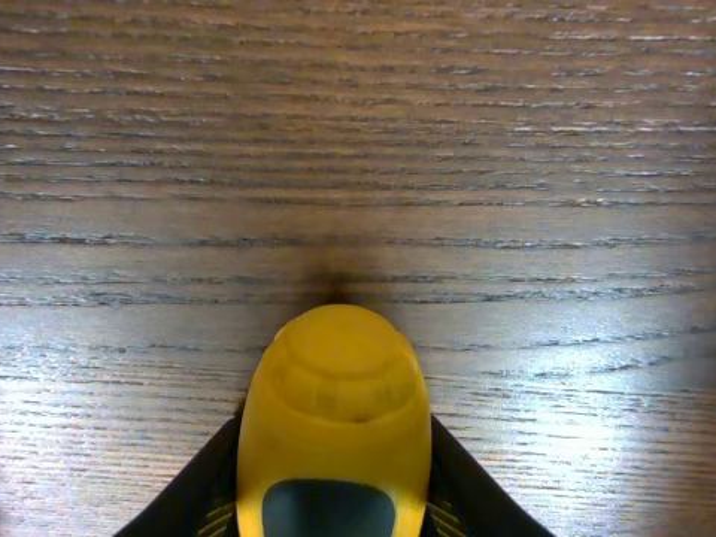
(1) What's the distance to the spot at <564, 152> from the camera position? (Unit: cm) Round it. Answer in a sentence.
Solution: The spot at <564, 152> appears at a camera distance of 8cm.
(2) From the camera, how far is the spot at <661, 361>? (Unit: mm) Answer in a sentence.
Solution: The distance between the lens and the spot at <661, 361> is 92mm.
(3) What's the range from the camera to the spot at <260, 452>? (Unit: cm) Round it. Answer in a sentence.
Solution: The z-distance from the camera to the spot at <260, 452> is 7cm.
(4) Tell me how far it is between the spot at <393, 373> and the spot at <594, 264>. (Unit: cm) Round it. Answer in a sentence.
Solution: From the spot at <393, 373> to the spot at <594, 264> it is 4cm.
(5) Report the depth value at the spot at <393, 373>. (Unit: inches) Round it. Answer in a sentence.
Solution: In this image, the depth of the spot at <393, 373> is roughly 3in.
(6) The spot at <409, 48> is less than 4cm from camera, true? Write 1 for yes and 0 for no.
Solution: 0
